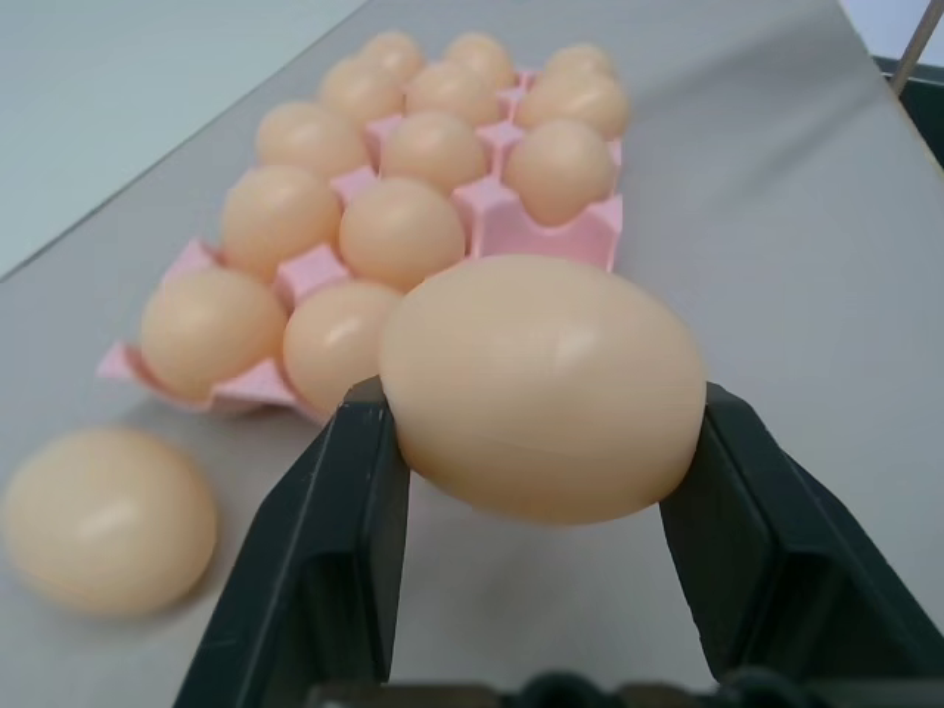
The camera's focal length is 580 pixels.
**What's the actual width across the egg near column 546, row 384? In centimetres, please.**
4.5

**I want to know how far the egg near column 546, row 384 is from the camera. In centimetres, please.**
7.3

